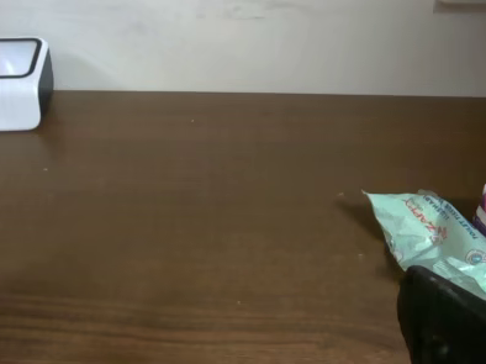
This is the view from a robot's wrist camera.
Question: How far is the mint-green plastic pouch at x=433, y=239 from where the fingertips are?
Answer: around 27.3 cm

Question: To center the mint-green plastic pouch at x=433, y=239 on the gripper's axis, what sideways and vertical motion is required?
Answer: 17.9 cm to the right, then 11.9 cm down

